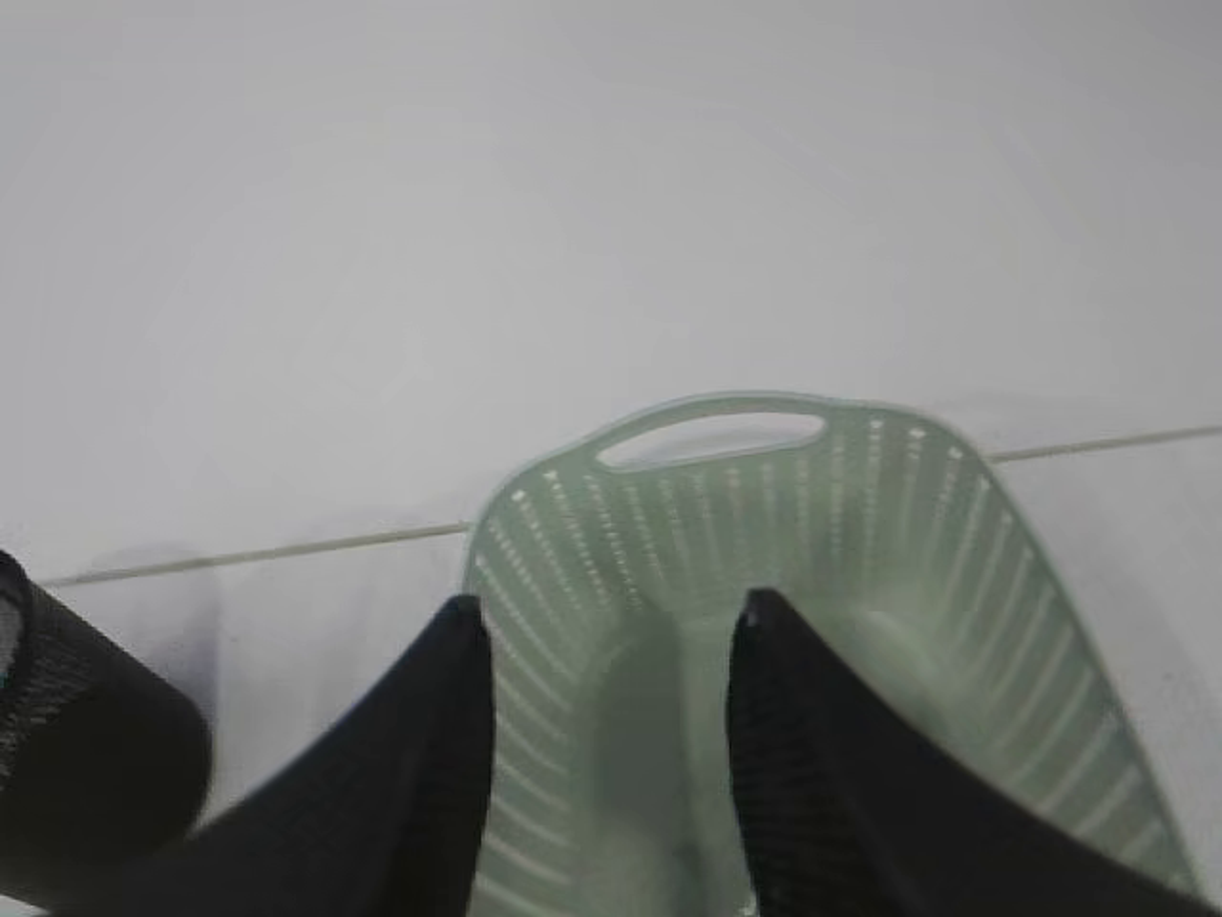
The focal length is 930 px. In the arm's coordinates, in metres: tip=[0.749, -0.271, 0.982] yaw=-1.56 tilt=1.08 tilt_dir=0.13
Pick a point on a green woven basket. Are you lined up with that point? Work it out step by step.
Green woven basket: pixel (613, 574)
Spot straight below the gripper: (735, 900)
Offset right in the image: about -0.029 m
Offset up in the image: about 0.094 m
Image right, in the arm's axes = (cos(yaw), sin(yaw)) = (cos(-1.56), sin(-1.56)) = (0.011, -1.000)
Image up, in the arm's axes = (-sin(yaw), cos(yaw)) = (1.000, 0.011)
Move = offset right * image right + offset up * image up = -0.029 * (0.011, -1.000) + 0.094 * (1.000, 0.011) = (0.094, 0.030) m
New position = tip + move = (0.749, -0.271) + (0.094, 0.030) = (0.843, -0.241) m
Length of the move = sqrt(0.094^2 + 0.030^2) = 0.099 m
Lined up (within 0.02 m)? 0.099 >= 0.02, so no
